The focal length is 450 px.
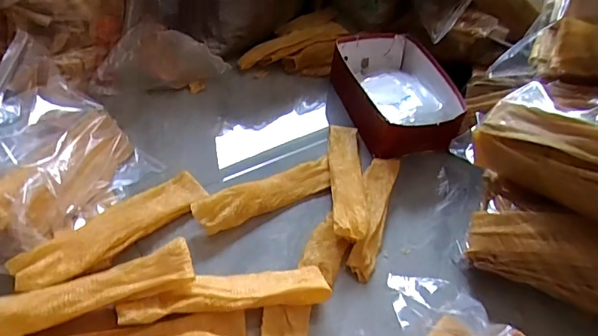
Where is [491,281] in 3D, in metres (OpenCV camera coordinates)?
(0.341, 0.201, 0.788)

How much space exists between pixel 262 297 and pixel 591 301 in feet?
1.750

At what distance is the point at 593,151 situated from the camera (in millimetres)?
661

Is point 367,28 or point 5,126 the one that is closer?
point 5,126

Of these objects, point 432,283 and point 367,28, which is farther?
point 367,28

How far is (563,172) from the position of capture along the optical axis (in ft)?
2.303

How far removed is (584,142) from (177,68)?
859 mm

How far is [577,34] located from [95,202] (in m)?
0.895

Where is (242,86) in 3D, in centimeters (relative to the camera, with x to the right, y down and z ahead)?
(-14.2, -20.5, 111.7)

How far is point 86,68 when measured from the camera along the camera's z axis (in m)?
1.039

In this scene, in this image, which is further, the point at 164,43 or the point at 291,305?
the point at 164,43

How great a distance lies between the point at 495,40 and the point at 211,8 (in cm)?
69.6

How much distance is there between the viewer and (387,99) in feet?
3.396

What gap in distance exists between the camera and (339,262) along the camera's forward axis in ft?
2.636

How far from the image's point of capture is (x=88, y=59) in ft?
3.425

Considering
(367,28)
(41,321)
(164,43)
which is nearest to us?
(41,321)

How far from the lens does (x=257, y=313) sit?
2.355 ft

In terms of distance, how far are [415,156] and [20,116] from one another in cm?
80.6

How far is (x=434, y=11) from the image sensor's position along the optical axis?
1.107m

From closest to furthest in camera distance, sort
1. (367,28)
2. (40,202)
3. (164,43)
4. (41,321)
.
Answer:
1. (41,321)
2. (40,202)
3. (164,43)
4. (367,28)

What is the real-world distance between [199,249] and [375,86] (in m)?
0.578

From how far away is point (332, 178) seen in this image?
0.898 metres

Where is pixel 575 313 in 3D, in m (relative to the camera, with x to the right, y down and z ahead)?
(0.461, 0.244, 0.743)
